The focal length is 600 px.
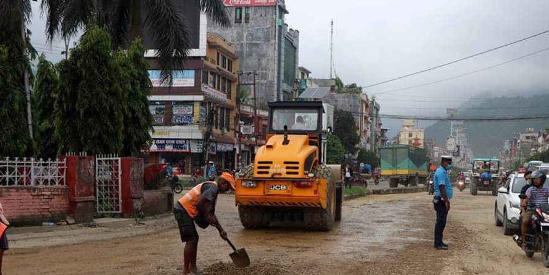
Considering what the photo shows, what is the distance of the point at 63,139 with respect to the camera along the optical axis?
16.8 m

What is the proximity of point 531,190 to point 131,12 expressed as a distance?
13.9 meters

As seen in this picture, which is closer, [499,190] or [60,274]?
[60,274]

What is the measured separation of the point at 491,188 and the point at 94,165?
98.9ft

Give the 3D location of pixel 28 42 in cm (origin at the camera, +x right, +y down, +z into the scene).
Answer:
(-659, -252, 1583)

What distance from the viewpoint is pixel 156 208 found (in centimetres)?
1678

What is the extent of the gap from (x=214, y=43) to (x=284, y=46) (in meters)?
18.5

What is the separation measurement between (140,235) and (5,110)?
4.69 metres

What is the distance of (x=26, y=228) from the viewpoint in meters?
12.4

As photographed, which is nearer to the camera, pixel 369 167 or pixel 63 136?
pixel 63 136

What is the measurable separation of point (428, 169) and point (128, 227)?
41.4 m

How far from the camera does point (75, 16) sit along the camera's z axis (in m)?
16.7

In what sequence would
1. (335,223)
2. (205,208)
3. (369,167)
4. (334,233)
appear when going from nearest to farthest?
(205,208)
(334,233)
(335,223)
(369,167)

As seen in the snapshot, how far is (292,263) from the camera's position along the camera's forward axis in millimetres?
9548

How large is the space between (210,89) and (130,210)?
3765cm

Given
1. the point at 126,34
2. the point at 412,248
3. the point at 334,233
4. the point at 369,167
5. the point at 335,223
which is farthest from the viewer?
the point at 369,167

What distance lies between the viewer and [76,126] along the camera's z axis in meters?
16.6

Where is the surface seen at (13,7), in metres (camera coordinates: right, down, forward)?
(-6.25, -3.12, 14.20)

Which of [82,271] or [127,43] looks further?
[127,43]

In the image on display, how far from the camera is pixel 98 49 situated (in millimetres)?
16159

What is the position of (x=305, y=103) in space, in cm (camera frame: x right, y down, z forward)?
(78, -87, 1527)

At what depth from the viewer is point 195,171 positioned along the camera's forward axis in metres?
48.3

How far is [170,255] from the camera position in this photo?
10383 mm
